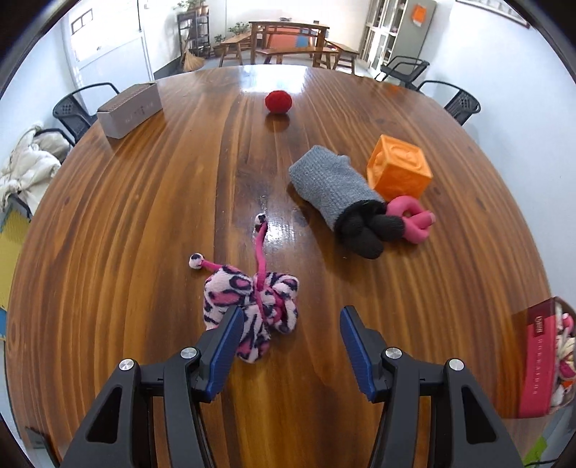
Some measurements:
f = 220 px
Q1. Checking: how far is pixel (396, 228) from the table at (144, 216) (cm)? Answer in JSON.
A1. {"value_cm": 24}

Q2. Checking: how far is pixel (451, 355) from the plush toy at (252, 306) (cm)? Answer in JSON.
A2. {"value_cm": 19}

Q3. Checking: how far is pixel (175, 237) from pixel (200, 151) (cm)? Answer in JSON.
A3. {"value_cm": 13}

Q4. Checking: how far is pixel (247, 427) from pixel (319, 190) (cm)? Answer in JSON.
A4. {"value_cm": 19}

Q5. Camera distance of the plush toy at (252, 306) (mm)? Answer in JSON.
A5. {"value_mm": 125}

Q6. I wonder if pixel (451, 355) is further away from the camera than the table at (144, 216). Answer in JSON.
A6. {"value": false}

